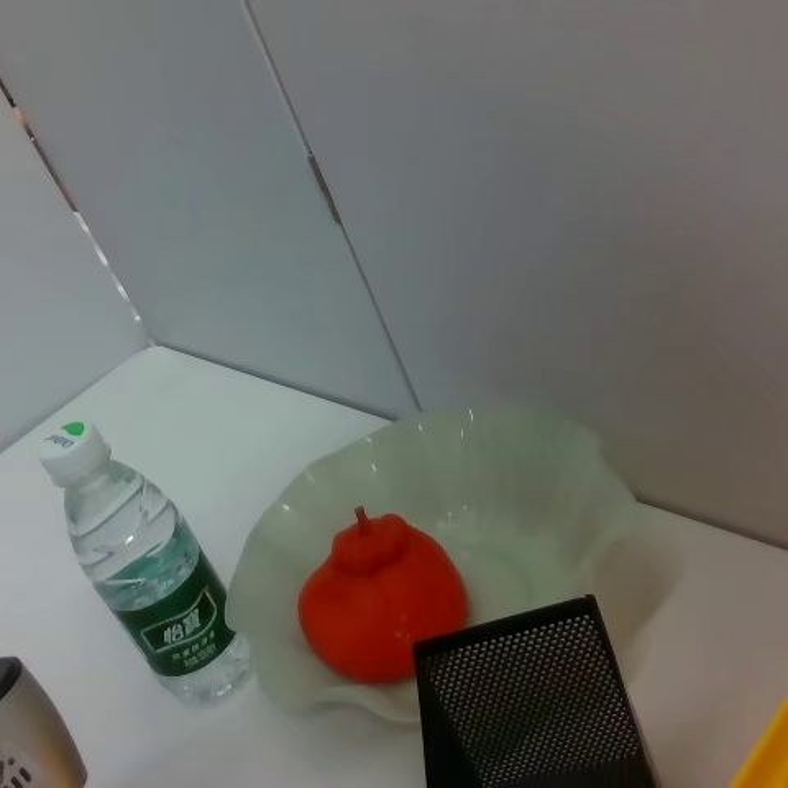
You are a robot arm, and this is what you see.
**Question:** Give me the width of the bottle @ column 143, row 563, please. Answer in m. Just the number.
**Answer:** 0.059

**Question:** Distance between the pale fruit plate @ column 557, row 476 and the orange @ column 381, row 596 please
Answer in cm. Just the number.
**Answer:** 11.9

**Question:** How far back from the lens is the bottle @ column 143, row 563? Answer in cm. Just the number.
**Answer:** 51.3

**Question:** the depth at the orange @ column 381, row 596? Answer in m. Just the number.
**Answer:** 0.496

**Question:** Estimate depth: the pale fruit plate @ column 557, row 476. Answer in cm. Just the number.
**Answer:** 53.3

